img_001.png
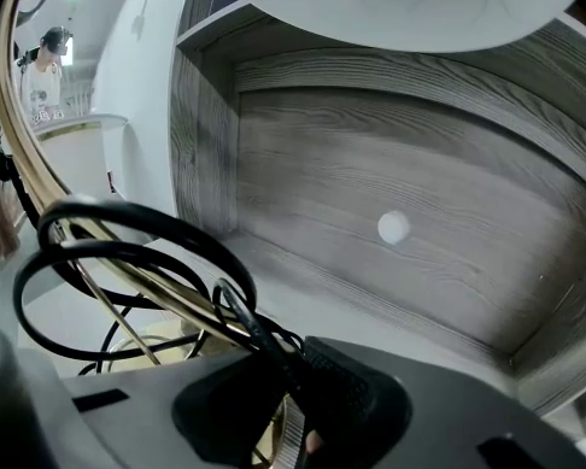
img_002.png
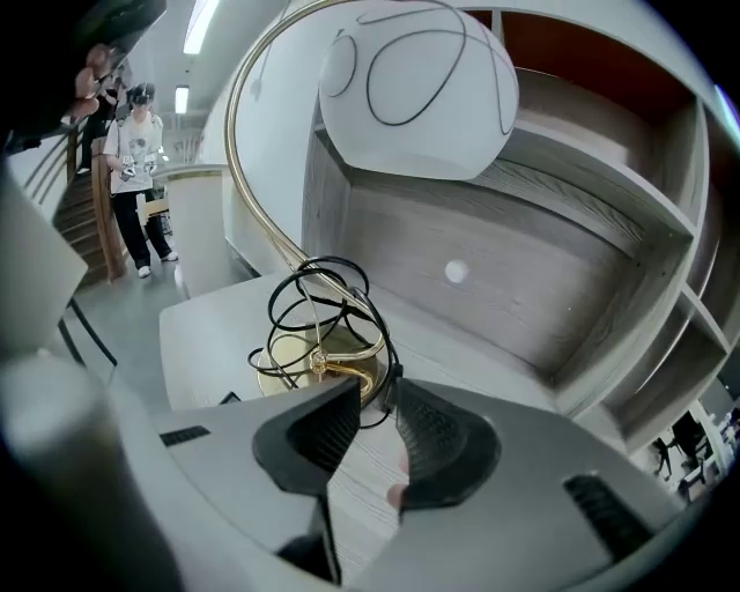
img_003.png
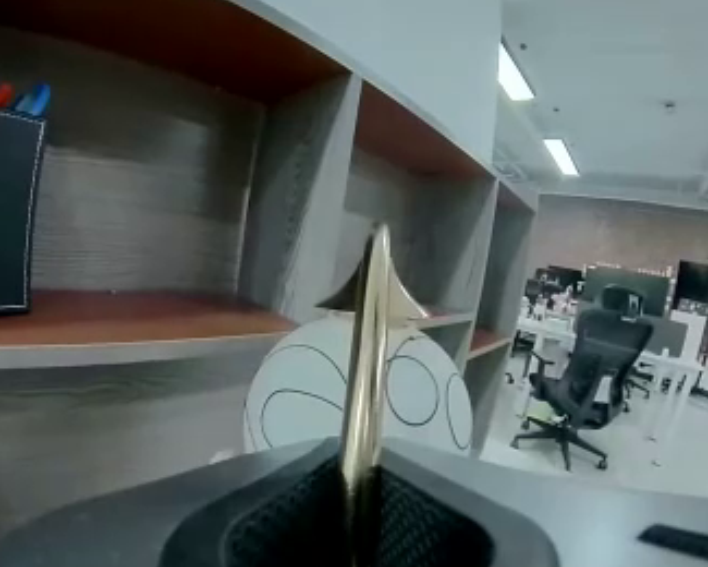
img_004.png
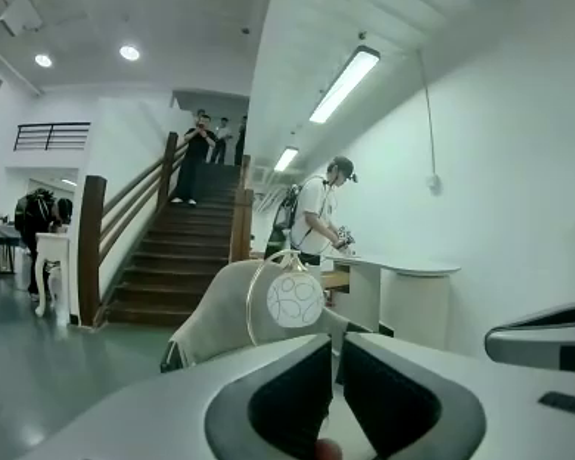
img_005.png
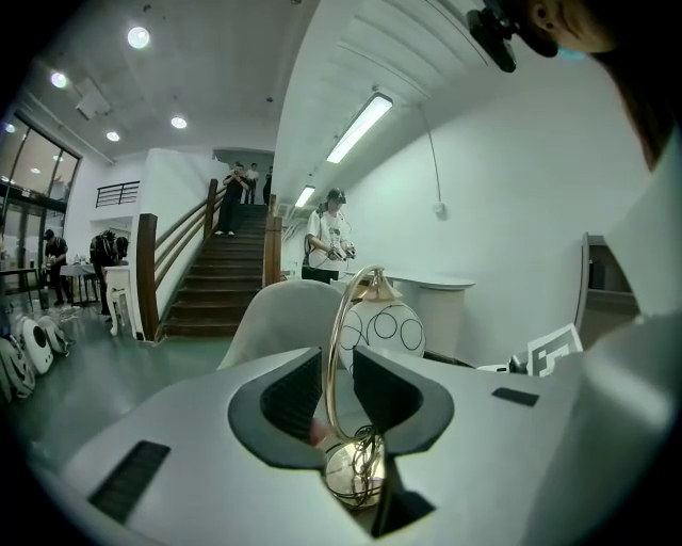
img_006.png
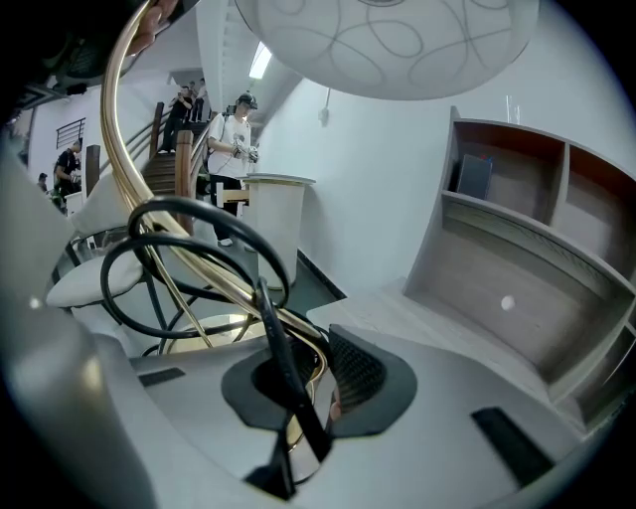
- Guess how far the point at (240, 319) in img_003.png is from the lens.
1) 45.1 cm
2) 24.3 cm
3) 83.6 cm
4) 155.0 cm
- 2)
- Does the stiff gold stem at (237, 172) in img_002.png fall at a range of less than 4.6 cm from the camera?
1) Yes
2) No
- 2)
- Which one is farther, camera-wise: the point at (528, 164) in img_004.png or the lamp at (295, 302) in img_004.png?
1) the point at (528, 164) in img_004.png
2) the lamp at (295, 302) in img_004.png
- 1)
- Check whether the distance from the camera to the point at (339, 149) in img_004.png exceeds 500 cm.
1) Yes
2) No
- 2)
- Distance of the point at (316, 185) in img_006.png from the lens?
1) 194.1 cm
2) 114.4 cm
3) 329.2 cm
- 2)
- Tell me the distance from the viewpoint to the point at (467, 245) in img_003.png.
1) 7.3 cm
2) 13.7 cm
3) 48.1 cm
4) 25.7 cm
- 3)
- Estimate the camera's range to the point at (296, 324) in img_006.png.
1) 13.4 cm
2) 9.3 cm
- 2)
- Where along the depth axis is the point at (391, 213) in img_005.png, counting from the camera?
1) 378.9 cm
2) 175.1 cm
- 2)
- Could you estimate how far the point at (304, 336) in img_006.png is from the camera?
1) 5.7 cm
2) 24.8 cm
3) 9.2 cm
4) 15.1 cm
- 3)
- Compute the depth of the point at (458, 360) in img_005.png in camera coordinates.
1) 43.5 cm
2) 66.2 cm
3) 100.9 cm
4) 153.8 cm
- 3)
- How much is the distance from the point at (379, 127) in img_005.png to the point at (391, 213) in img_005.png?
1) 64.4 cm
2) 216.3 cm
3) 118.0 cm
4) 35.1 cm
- 3)
